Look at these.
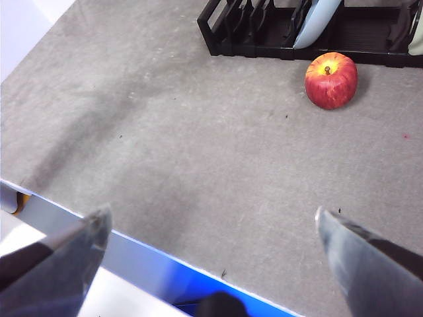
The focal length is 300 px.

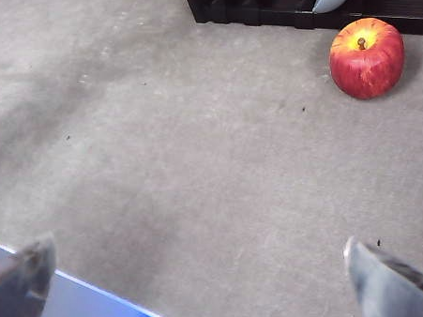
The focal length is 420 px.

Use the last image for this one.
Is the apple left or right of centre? right
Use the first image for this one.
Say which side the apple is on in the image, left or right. right
